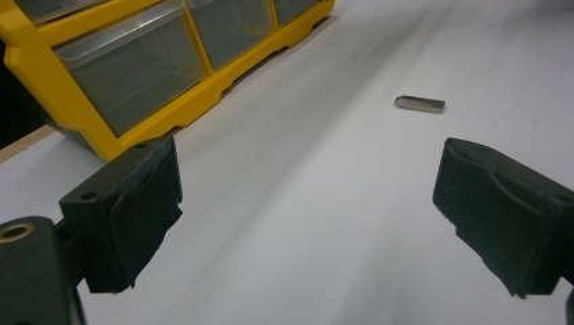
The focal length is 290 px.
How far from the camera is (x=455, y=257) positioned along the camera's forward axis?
0.15m

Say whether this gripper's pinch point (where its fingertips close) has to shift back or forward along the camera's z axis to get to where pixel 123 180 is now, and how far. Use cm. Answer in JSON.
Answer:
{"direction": "back", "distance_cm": 3.9}

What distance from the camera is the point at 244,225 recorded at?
192mm

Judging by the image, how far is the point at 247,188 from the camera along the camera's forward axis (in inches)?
8.50

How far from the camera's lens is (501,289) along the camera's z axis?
0.447ft

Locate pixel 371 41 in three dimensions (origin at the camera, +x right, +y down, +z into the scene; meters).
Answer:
(0.107, -0.154, 0.371)

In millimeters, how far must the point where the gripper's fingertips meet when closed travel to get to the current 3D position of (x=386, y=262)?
80

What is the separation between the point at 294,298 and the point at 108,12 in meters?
0.24

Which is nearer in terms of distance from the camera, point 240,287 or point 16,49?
point 240,287

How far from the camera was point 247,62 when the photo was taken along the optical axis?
1.129ft

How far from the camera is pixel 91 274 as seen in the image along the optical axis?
69mm

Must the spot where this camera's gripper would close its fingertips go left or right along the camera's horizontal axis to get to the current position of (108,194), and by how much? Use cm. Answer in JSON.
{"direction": "left", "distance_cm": 5.1}

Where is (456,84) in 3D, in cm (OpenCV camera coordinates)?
(15.5, -7.1, 26.7)

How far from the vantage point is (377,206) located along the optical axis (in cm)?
18.3

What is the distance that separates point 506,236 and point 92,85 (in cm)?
26.9

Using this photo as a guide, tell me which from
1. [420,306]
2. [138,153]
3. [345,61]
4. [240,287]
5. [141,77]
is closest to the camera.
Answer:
[138,153]

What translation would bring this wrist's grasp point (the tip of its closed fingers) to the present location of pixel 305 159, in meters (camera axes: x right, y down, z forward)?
(0.004, -0.005, 0.117)

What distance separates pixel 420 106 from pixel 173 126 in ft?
0.74

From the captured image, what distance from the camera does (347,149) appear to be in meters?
0.23

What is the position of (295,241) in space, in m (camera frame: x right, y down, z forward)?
(0.005, 0.047, 0.175)

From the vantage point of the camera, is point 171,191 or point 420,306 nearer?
point 171,191

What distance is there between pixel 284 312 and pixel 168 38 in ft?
0.81

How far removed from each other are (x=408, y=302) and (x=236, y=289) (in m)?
0.09

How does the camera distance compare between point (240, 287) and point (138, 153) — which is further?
point (240, 287)

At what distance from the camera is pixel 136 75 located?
253mm

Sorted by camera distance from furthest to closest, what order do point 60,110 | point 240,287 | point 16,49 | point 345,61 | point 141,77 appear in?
1. point 345,61
2. point 141,77
3. point 60,110
4. point 16,49
5. point 240,287
